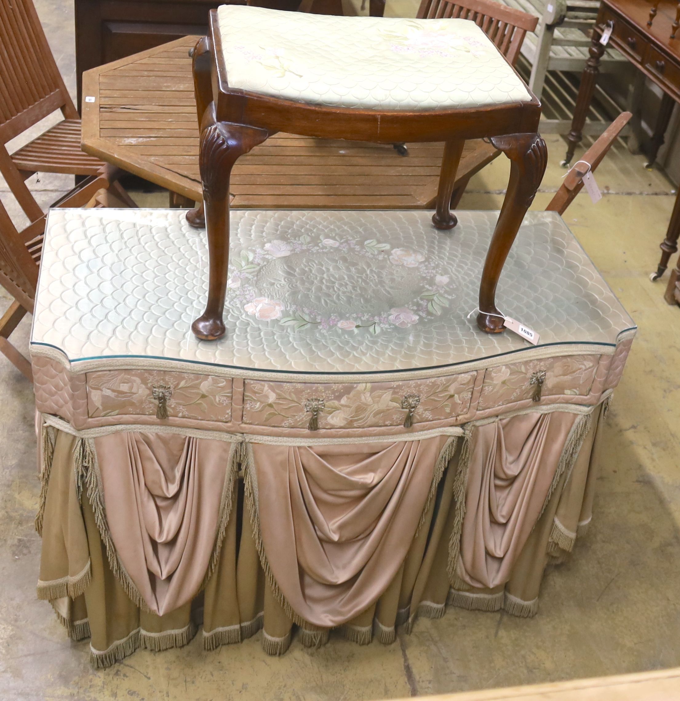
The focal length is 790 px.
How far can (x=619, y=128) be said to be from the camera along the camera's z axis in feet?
6.07

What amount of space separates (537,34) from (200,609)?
10.4ft

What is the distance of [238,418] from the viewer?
165 centimetres

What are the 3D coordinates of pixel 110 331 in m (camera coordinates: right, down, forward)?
(-0.47, -0.04, 1.62)

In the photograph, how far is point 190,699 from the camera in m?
1.86

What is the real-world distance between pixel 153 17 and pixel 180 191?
4.66 ft

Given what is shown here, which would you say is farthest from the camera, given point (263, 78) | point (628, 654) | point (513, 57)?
point (513, 57)

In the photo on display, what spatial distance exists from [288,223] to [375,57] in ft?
1.80

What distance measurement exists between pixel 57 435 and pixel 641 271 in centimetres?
263

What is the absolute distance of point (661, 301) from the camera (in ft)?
10.7

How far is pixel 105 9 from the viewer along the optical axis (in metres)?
3.19

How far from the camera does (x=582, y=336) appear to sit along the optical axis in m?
1.80

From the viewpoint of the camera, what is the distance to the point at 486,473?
6.05 feet

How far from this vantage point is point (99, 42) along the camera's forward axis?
3.27 m

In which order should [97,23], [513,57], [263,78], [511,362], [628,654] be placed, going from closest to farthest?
[263,78] < [511,362] < [628,654] < [513,57] < [97,23]

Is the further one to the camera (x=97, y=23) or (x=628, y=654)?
(x=97, y=23)

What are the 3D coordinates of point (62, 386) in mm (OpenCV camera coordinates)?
(-557, 73, 1580)

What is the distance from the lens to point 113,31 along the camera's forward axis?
10.7ft

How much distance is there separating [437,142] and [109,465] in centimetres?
169

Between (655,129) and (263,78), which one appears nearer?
(263,78)

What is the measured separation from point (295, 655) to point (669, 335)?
197 centimetres

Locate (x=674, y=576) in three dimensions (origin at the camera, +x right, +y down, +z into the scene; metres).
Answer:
(0.96, 0.65, 2.26)

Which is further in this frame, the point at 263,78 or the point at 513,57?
the point at 513,57
